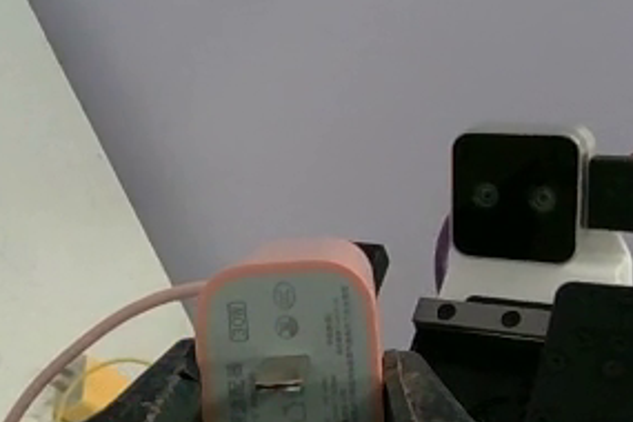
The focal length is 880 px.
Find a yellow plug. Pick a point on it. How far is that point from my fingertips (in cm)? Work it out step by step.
Where the fingertips would meet: at (300, 366), depth ≈ 14.9 cm
Yellow plug: at (94, 383), depth ≈ 56.6 cm
Forward = object depth - fingertip depth = 56.6 - 14.9 = 41.7 cm
Right of the fingertips ≈ -14.9 cm
Down from the fingertips ≈ 5.8 cm
Straight-line distance = √(forward² + right² + down²) = √(41.7² + (-14.9)² + 5.8²) = 44.7 cm
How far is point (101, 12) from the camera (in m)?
0.777
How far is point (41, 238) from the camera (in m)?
0.623
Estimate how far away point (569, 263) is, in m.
0.272
